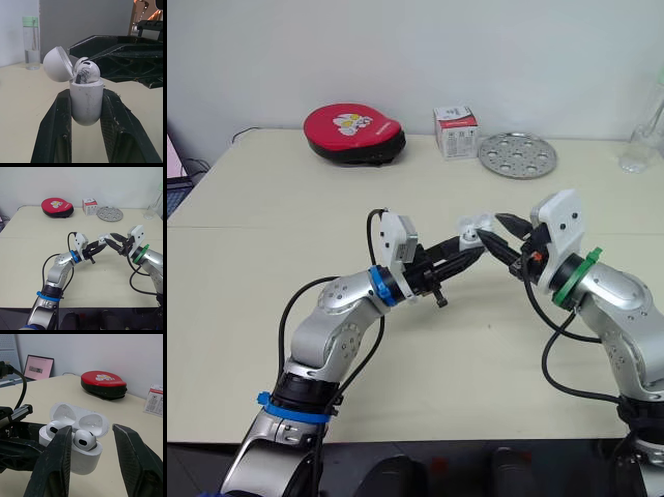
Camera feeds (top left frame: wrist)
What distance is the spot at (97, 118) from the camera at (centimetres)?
8.3 cm

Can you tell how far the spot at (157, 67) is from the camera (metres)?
0.098 m

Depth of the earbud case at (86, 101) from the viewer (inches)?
3.0 in

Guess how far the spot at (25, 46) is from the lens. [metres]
0.629 m

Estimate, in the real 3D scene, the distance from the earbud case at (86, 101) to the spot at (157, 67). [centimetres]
6.1 cm

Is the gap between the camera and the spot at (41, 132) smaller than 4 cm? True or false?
false

